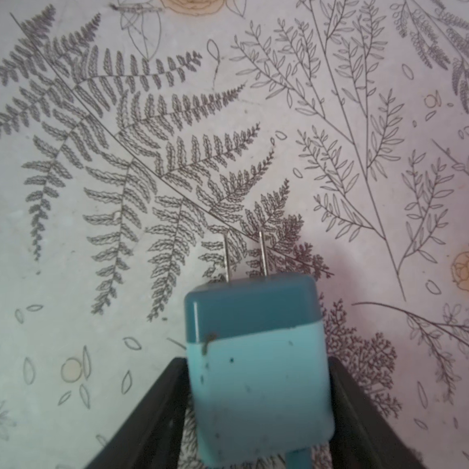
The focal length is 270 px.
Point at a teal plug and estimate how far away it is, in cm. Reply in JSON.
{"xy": [255, 328], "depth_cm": 7.8}
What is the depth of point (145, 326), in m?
0.100
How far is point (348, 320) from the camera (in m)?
0.108
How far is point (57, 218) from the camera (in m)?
0.103
